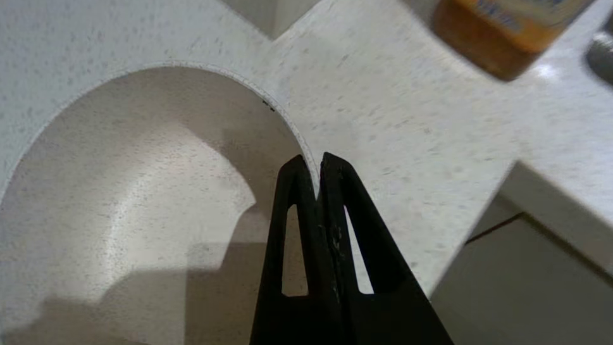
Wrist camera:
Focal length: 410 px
distance camera to the point at 214,161: 17.4 centimetres
the cream-white bowl at 124,223 depth value: 17.2 centimetres
the point at 145,222 distance to camera: 17.2 centimetres
